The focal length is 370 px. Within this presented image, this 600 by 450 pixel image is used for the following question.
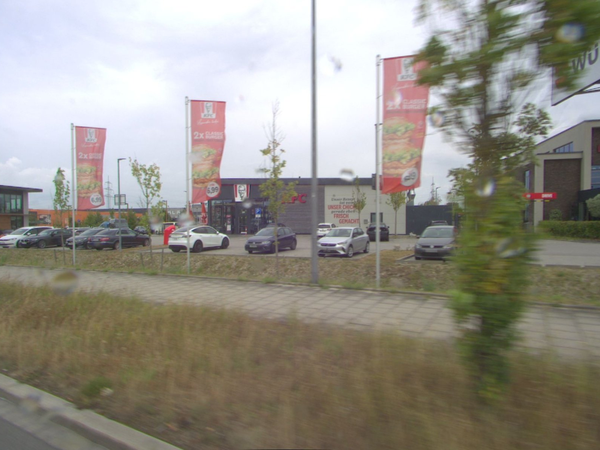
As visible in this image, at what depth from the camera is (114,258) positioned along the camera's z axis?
22.3m

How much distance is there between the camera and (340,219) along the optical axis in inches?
1605

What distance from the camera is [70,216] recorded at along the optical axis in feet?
65.9

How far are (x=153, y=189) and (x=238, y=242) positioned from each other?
1514 cm

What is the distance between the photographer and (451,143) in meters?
3.11

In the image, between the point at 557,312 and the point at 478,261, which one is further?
the point at 557,312

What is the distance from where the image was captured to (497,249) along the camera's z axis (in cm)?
278

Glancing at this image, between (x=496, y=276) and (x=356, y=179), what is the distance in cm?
3307

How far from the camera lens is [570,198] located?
111ft

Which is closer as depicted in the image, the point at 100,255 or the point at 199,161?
the point at 199,161

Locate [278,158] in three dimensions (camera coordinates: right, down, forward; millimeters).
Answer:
(-834, -2386, 13714)

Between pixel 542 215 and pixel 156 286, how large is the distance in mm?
35586

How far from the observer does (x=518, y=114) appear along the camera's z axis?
2.76 metres

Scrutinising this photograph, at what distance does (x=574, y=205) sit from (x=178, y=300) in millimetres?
42908

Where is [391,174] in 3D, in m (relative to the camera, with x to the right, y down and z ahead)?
(2.79, -1.48, 11.44)

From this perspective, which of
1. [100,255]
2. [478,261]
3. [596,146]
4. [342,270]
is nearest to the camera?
[478,261]

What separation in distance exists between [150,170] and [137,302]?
11722 mm

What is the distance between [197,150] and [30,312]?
933cm

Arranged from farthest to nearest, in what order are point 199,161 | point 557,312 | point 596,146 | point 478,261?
1. point 596,146
2. point 199,161
3. point 557,312
4. point 478,261

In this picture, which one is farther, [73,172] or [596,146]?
[596,146]

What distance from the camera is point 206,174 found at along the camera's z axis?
48.2 feet

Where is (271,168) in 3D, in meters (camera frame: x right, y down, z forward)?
(-1.04, -1.93, 13.06)

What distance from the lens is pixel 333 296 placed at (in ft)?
24.0
